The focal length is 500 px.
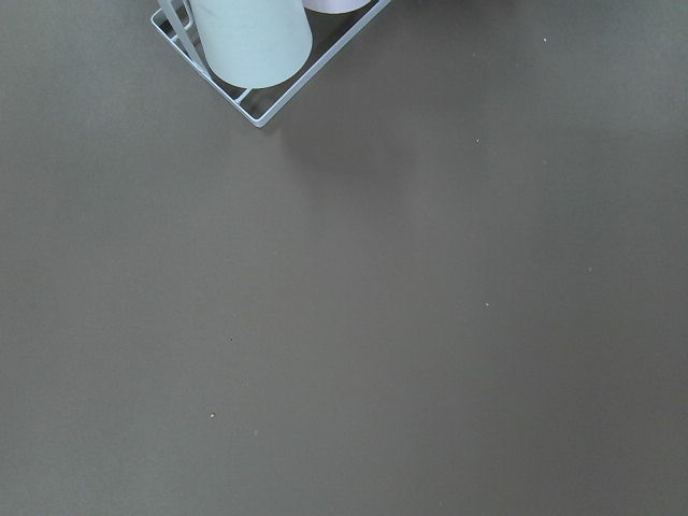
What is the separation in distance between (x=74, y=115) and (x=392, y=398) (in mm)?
365

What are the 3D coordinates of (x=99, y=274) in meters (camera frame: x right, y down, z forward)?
(-0.206, 0.012, 0.420)

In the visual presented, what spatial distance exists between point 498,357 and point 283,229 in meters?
0.21

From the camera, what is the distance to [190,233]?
1.391ft

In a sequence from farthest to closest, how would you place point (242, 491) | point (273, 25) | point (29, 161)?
1. point (29, 161)
2. point (242, 491)
3. point (273, 25)

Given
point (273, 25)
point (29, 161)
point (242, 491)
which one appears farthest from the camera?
point (29, 161)

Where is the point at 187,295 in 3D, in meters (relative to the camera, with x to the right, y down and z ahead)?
(-0.131, 0.029, 0.419)

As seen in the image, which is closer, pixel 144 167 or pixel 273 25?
pixel 273 25

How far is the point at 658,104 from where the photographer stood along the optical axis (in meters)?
0.44

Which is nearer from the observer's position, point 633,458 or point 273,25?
point 273,25

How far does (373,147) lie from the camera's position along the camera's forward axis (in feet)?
1.42

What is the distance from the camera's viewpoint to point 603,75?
17.34 inches

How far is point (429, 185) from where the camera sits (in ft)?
1.41

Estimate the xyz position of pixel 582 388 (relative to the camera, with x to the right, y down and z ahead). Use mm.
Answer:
(196, 105, 412)

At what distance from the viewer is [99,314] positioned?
16.40 inches

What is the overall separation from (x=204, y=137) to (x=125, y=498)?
305 mm

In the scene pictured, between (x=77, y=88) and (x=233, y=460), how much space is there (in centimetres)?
34.6

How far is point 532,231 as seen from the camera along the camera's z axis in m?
0.42

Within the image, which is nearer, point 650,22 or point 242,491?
point 242,491

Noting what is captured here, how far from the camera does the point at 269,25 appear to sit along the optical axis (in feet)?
1.01

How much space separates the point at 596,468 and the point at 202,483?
0.32 m

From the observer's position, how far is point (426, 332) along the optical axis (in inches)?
16.38

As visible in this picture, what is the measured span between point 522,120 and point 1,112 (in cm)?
45.5
